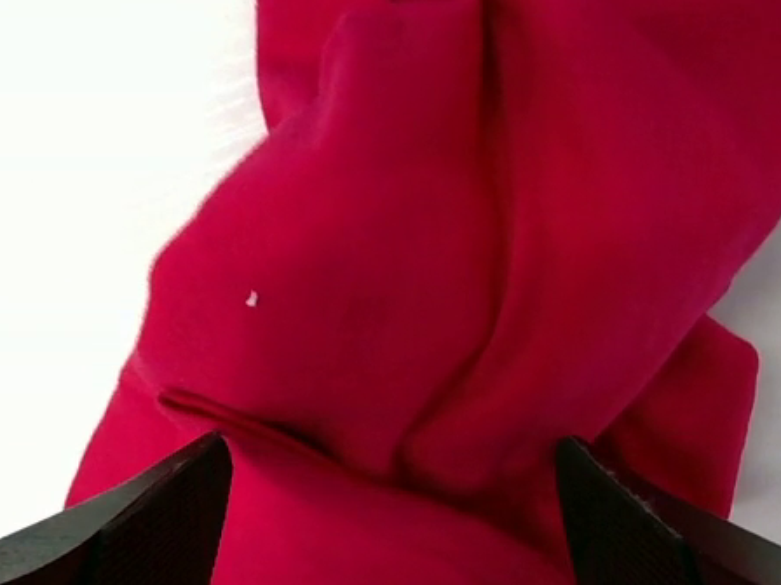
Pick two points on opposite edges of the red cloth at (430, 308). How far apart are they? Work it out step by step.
True size ≈ 12.7 cm
Opposite edges: (188, 227), (748, 414)
Size in pixels = √((748 - 188)² + (414 - 227)²) = 590 px
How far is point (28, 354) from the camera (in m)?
0.21
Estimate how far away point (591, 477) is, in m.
0.12
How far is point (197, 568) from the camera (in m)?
0.13
